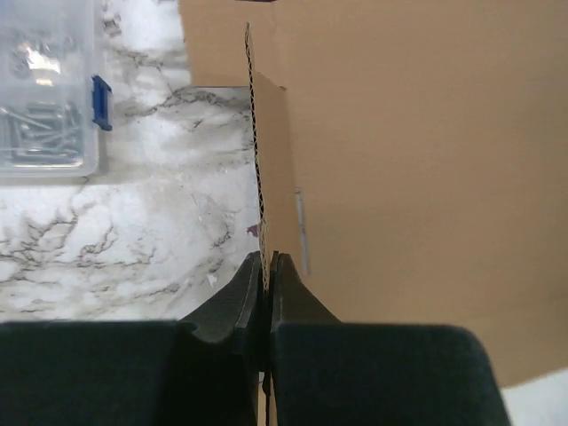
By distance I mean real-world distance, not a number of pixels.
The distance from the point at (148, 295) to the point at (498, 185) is 28.6 cm.
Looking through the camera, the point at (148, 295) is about 24.3 cm away.
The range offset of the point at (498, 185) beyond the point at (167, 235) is 4.0 cm.
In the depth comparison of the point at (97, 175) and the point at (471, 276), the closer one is the point at (97, 175).
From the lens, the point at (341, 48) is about 25.7 cm away.
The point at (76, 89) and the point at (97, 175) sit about 5.8 cm from each other.
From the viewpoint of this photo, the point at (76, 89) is 22.9 cm away.
